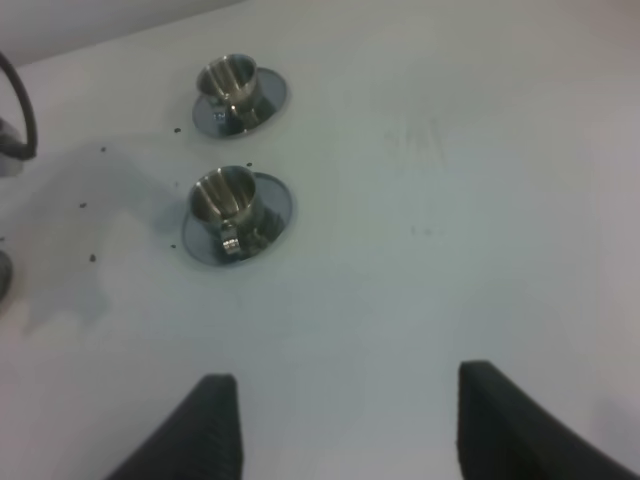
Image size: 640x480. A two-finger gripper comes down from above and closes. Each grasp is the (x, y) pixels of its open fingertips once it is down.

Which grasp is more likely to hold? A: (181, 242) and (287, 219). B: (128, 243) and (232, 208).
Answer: A

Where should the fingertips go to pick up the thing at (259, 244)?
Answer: [[180, 239], [285, 196]]

